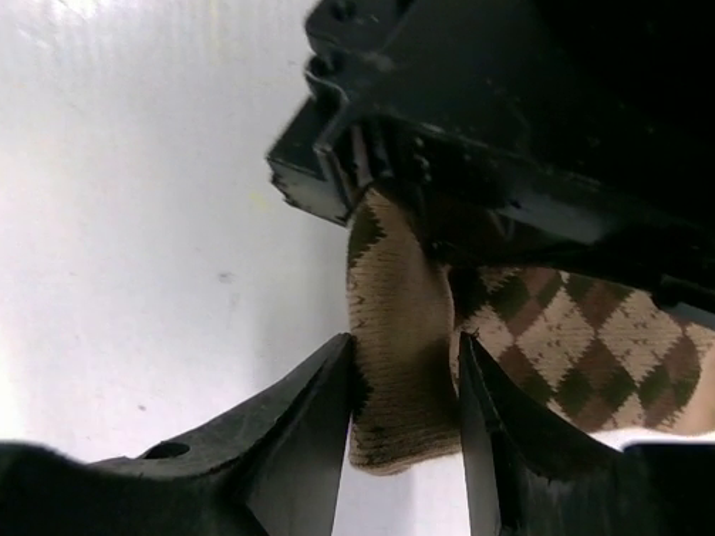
### Tell me how much farther the gripper must advance to line up with the fabric located at <586, 344>.
1.7 cm

### Would you say the fabric located at <586, 344> is left or right of the gripper?
Right

